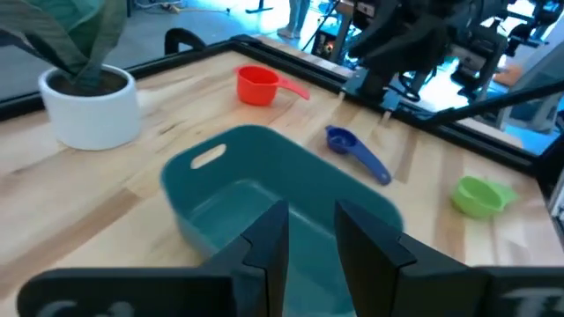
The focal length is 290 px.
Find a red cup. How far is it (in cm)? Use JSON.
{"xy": [251, 89], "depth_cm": 55.9}
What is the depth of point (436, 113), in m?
0.670
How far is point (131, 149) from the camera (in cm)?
42.1
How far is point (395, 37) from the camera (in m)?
0.330
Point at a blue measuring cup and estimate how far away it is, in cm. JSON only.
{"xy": [344, 143], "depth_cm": 49.9}
